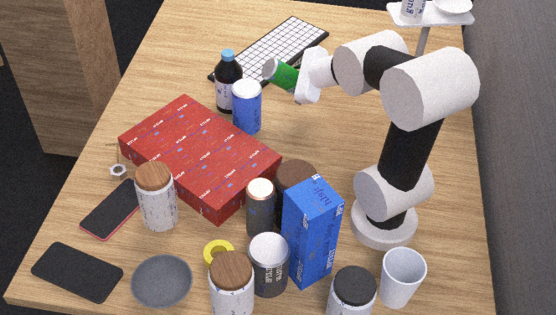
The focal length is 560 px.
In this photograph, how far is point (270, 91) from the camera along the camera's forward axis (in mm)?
1397

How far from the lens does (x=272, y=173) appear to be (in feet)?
3.88

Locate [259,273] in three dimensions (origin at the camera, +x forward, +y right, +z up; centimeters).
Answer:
(94.7, -3.1, -19.7)

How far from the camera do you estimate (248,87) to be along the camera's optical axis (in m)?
1.22

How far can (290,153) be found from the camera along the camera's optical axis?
4.116 feet

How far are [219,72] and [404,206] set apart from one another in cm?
51.9

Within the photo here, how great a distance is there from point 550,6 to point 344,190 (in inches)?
20.48

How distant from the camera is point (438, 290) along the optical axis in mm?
1032

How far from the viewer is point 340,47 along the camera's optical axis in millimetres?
1051

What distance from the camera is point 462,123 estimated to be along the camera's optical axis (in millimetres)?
1342

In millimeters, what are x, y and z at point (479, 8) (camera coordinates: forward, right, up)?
(1532, 550, 406)

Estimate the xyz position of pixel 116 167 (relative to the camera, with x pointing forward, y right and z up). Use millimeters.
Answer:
(1190, -344, -20)

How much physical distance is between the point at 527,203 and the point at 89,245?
812 millimetres

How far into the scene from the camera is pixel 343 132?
130.6 cm

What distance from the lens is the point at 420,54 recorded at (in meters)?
1.36

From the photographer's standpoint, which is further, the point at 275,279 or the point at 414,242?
the point at 414,242

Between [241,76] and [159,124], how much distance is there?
21.6 cm

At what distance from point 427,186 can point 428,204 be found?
169 mm

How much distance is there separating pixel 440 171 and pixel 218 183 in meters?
0.49

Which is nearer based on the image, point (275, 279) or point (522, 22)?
point (275, 279)
